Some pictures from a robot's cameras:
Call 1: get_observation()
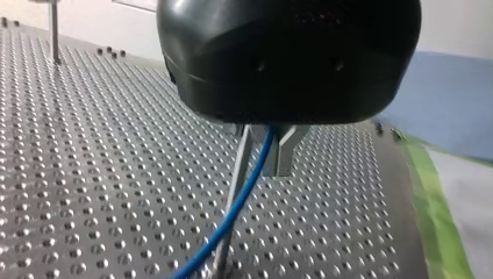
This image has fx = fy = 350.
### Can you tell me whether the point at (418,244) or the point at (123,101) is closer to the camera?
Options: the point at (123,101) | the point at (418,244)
the point at (418,244)

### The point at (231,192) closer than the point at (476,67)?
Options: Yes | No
Yes

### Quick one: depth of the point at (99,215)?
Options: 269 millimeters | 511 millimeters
269 millimeters

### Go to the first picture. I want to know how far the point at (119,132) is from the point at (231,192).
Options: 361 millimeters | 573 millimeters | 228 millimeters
228 millimeters

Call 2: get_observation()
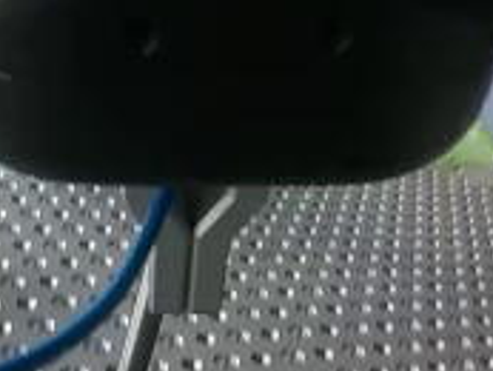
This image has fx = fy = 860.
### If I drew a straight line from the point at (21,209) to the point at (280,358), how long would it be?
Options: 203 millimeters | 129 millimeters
129 millimeters

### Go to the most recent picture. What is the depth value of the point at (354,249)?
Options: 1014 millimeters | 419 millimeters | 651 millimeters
419 millimeters

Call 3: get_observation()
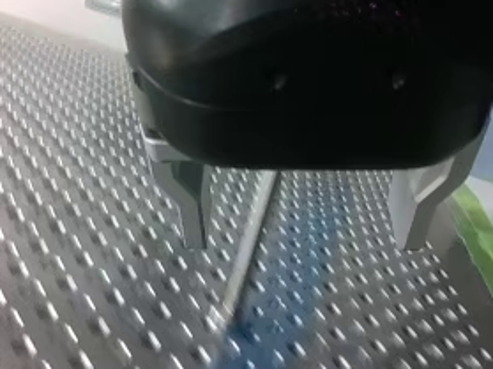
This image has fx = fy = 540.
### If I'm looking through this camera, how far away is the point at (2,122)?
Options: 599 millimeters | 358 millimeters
358 millimeters

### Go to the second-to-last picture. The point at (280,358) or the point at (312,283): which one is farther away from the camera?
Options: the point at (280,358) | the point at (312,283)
the point at (312,283)

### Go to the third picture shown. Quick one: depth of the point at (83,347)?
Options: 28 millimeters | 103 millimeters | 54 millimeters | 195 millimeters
195 millimeters

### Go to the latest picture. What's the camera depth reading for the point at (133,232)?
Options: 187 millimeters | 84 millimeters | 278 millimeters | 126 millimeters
278 millimeters

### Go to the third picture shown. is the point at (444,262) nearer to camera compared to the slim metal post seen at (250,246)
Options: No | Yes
No

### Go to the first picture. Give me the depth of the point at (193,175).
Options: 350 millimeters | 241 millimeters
350 millimeters

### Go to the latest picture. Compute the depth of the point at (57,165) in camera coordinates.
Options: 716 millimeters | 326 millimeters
326 millimeters

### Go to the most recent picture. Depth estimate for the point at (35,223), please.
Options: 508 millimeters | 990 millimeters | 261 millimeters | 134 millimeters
261 millimeters

